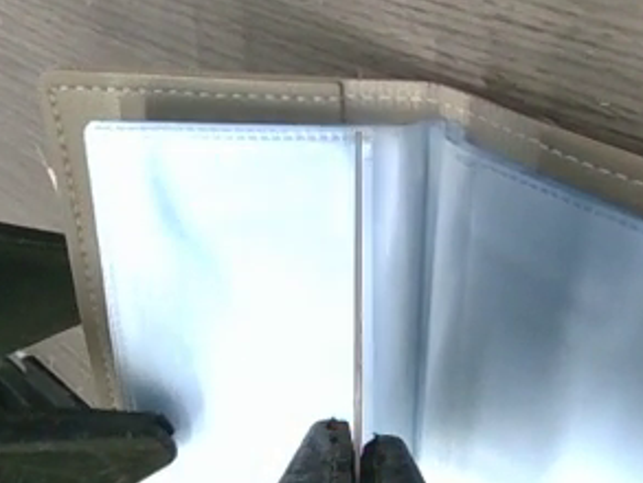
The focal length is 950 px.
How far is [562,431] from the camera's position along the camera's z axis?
6.46 inches

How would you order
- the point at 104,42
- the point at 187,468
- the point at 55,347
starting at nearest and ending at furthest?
the point at 187,468 < the point at 104,42 < the point at 55,347

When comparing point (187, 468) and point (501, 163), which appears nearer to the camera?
point (501, 163)

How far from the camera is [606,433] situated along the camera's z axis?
0.513ft

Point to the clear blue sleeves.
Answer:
(211, 299)

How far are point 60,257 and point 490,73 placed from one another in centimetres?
11.1

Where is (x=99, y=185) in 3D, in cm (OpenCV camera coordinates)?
(-4.0, -1.0, 17.9)

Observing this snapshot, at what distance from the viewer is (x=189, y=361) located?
0.19 m

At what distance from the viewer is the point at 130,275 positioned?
187 mm

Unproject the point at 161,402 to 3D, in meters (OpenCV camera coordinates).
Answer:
(-0.033, 0.034, 0.199)

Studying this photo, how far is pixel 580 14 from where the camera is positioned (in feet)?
0.49

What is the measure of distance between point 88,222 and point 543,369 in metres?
0.09

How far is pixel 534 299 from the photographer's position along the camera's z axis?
0.16m

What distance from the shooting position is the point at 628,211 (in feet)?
0.47

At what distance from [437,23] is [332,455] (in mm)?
83

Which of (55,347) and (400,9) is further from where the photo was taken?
(55,347)

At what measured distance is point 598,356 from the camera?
0.504 feet
